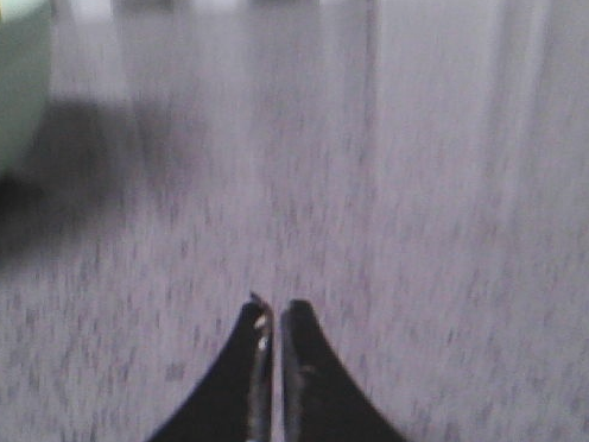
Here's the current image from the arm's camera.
Which is closer: pixel [494, 281], pixel [265, 121]?
pixel [494, 281]
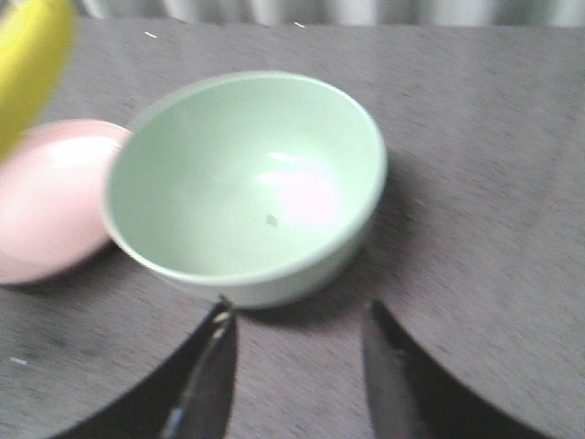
Which is closer: the green bowl located at [248, 183], pixel [203, 348]?
pixel [203, 348]
